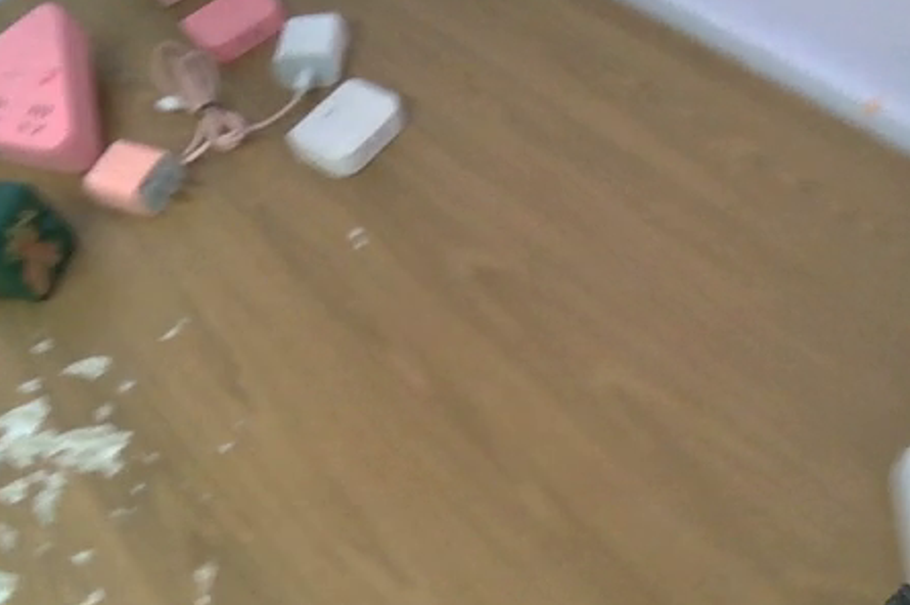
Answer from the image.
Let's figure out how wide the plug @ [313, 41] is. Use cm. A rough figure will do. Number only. 5
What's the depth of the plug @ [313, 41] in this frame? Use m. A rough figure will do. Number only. 0.55
